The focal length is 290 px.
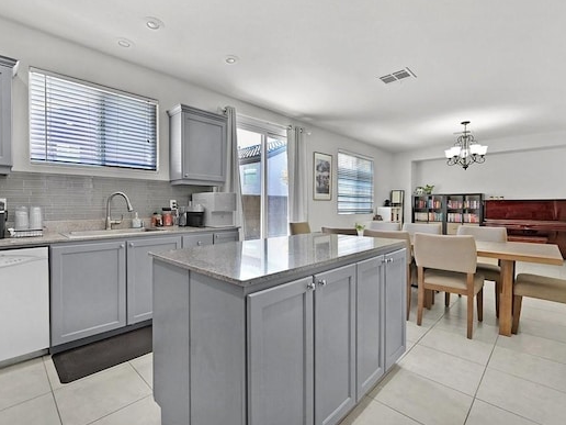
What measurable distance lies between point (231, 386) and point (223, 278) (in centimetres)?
41

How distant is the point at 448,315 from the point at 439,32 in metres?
2.70

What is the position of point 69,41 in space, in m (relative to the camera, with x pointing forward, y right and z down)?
(2.57, -2.01, -1.61)

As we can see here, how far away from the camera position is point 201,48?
276 centimetres

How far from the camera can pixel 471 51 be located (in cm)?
298

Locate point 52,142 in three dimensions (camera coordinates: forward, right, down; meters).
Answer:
(2.49, -2.11, -0.64)

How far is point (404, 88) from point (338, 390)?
3.66m

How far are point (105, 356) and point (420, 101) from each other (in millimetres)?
4823

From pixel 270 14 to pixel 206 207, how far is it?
196 cm

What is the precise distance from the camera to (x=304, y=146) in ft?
16.8

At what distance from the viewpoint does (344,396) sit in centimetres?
155

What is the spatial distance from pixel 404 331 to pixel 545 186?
6705mm

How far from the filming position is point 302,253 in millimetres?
1586

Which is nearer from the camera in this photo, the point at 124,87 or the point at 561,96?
the point at 124,87

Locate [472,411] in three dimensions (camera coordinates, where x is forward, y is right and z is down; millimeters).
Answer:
(1732, 1050, 1114)

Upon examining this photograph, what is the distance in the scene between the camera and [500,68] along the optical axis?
11.0ft

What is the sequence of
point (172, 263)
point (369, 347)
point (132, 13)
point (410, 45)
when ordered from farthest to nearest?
point (410, 45)
point (132, 13)
point (369, 347)
point (172, 263)

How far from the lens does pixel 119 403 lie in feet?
5.39

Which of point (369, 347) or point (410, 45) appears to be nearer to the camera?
point (369, 347)

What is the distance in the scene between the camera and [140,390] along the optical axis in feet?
5.82

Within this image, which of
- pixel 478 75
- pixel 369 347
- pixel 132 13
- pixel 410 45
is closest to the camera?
pixel 369 347

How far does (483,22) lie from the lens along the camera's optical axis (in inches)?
99.4

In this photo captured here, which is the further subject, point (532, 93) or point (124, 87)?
point (532, 93)
